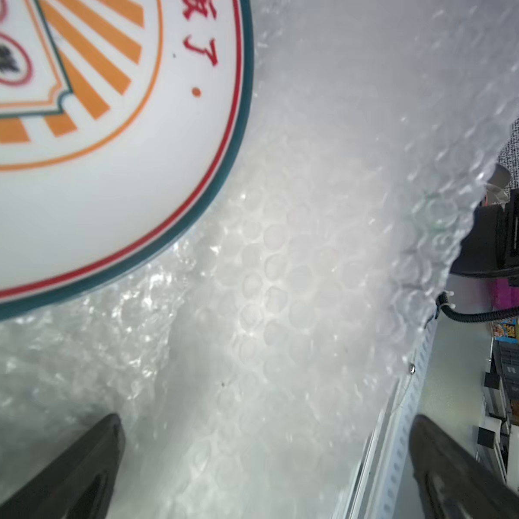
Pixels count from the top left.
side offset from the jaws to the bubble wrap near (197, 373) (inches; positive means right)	-0.9
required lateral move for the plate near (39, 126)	left
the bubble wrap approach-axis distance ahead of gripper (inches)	0.8
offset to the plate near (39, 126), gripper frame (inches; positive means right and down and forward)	-2.2, -3.3, 0.7
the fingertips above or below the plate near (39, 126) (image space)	below
